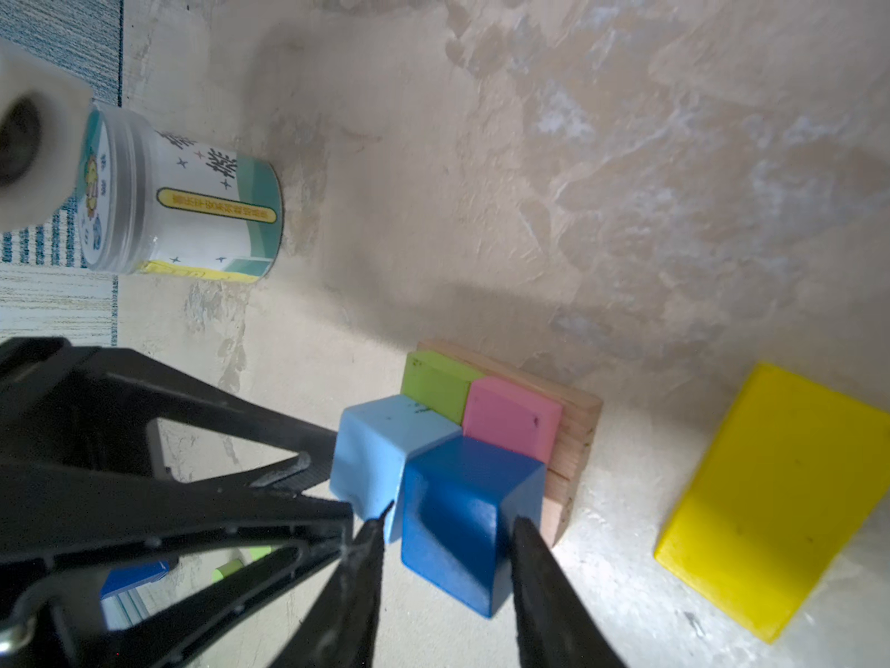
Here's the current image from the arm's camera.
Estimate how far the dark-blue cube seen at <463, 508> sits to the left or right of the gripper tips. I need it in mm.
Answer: right by 5mm
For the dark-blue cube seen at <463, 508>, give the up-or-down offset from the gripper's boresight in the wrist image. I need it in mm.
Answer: up by 7mm
